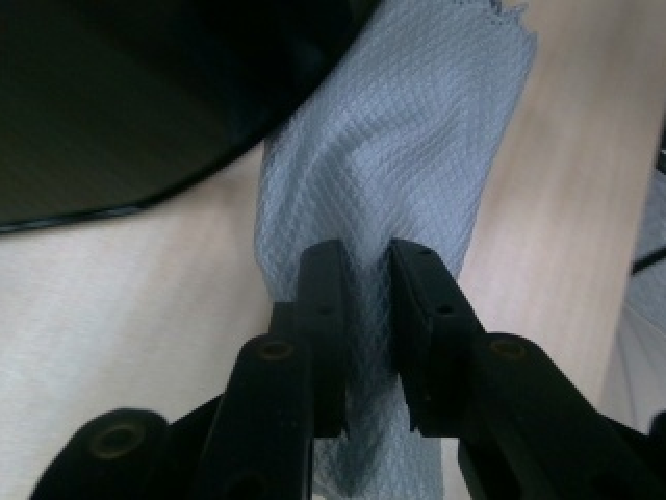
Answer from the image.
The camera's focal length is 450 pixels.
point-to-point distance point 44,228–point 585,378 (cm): 15.9
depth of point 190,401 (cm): 11.0
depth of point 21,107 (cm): 10.9
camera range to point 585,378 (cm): 14.2
